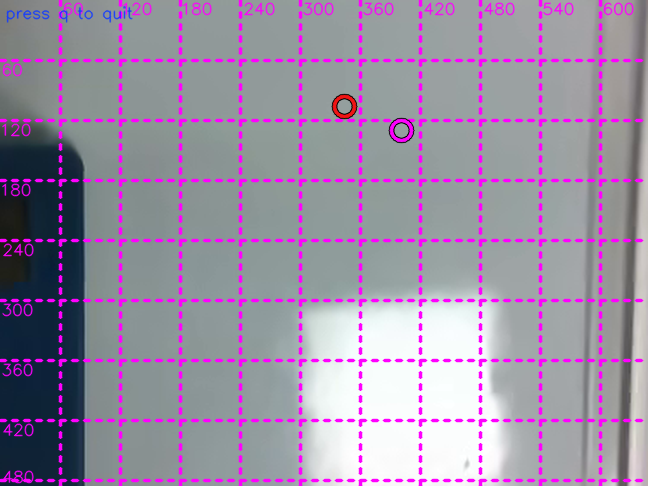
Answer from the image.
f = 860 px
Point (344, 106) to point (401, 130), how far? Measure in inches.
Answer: 0.7 in
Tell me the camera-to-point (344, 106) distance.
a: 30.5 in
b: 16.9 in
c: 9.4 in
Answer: c
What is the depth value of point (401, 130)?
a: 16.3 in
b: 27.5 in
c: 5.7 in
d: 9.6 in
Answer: d
